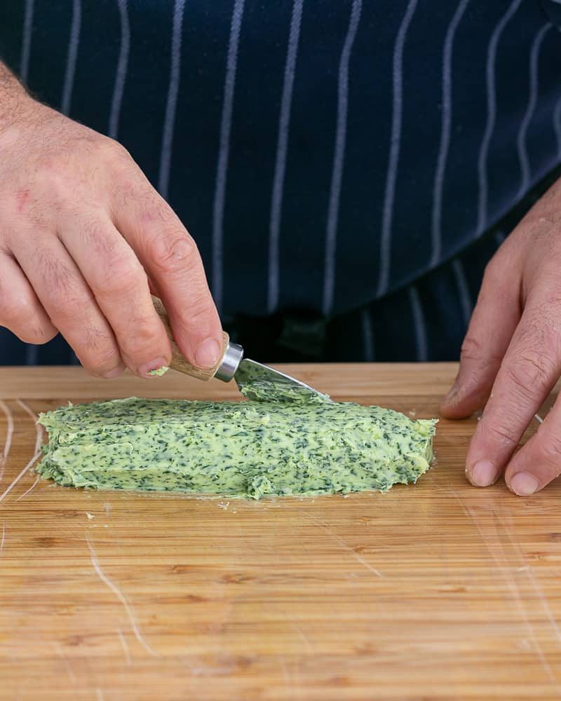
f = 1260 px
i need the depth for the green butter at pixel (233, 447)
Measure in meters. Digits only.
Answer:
0.48
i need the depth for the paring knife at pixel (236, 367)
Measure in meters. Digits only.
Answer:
0.49
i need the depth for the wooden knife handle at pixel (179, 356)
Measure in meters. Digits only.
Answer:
0.48
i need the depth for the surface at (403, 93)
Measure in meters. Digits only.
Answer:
0.57
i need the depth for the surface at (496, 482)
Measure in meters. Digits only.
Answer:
0.48
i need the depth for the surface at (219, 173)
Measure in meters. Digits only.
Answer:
0.59
